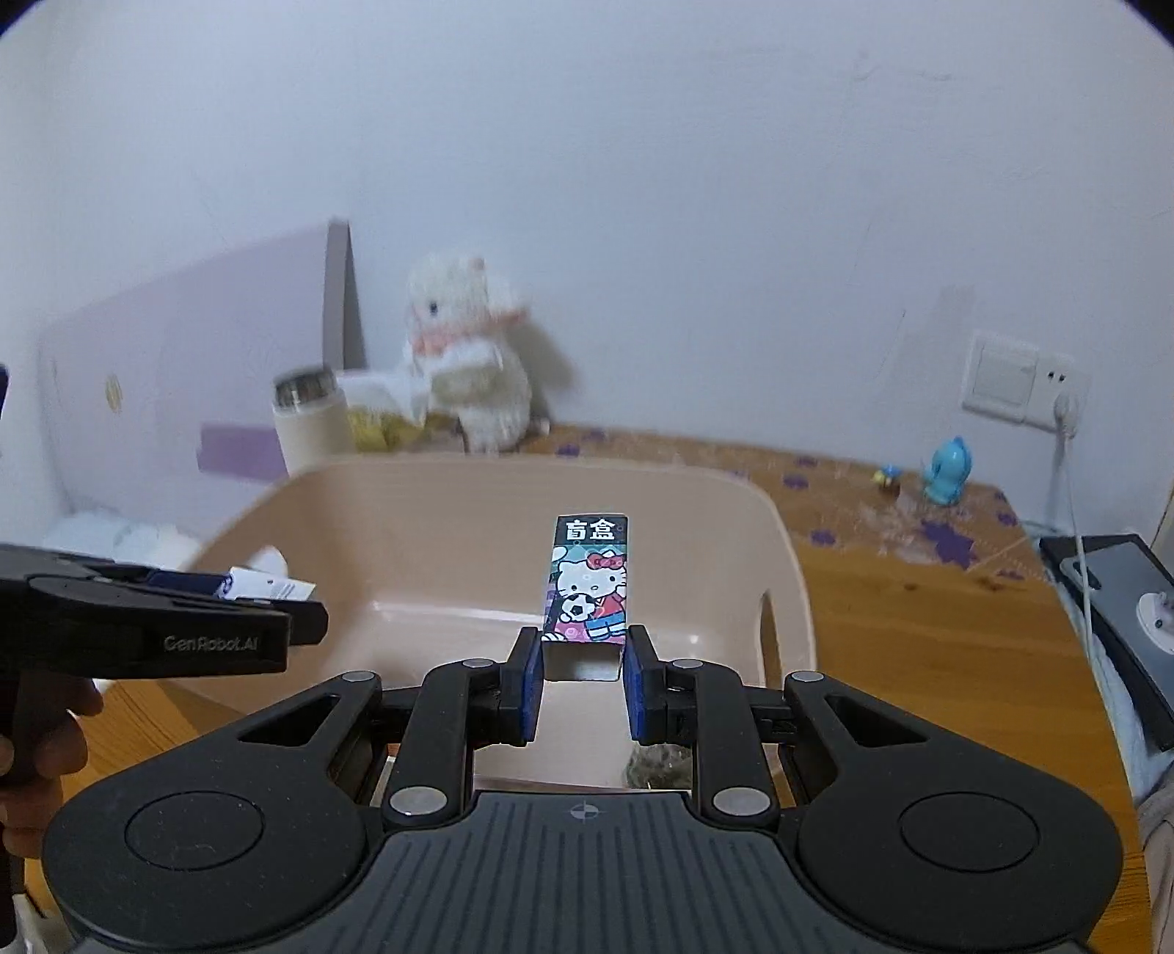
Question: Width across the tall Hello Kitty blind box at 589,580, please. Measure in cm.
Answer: Probably around 2.1 centimeters.

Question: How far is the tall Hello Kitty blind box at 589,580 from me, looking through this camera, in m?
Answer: The camera is 0.148 meters from the tall Hello Kitty blind box at 589,580.

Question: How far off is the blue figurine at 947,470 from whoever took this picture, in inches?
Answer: I'd say 18.8 inches.

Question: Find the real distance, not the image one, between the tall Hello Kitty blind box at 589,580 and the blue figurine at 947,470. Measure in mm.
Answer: They're about 502 millimeters apart.

